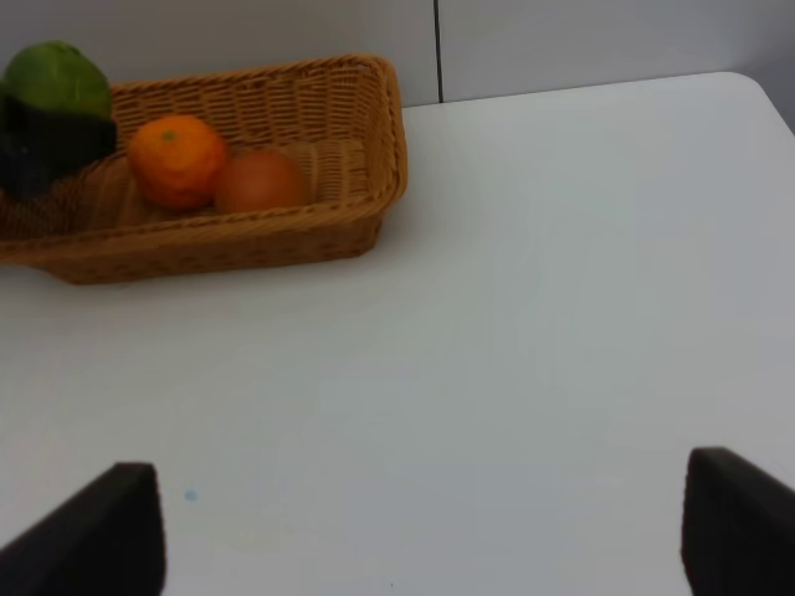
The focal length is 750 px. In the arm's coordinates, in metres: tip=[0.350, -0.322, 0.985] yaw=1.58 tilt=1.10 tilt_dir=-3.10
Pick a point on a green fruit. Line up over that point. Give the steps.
Green fruit: pixel (56, 80)
Spot straight below the gripper: below the image
Offset right in the image: about -0.213 m
Offset up in the image: about 0.338 m
Image right, in the arm's axes = (cos(yaw), sin(yaw)) = (cos(1.58), sin(1.58)) = (-0.009, 1.000)
Image up, in the arm's axes = (-sin(yaw), cos(yaw)) = (-1.000, -0.009)
Move = offset right * image right + offset up * image up = -0.213 * (-0.009, 1.000) + 0.338 * (-1.000, -0.009) = (-0.336, -0.216) m
Goal = tip + move = (0.350, -0.322) + (-0.336, -0.216) = (0.014, -0.538) m
Distance to move = sqrt((-0.336)^2 + (-0.216)^2) = 0.399 m
Lined up already (within 0.02 m)? 0.399 >= 0.02, so no
